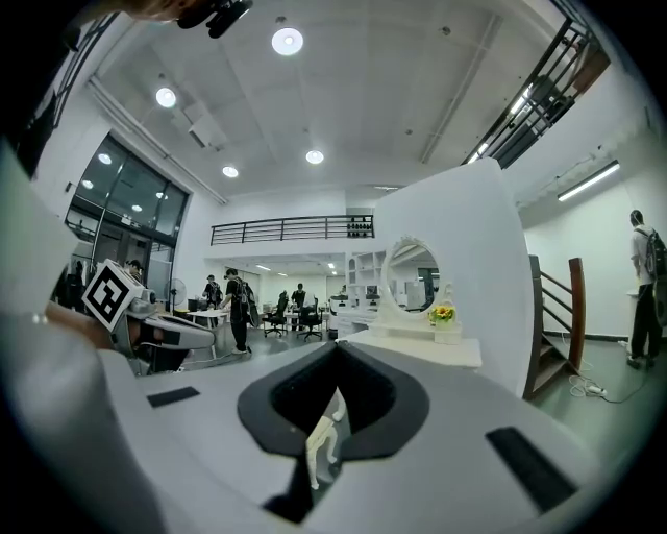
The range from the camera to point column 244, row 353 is 8 feet.
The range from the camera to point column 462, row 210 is 4 feet.
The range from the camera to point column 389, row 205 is 11 feet.
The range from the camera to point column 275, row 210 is 17 feet.
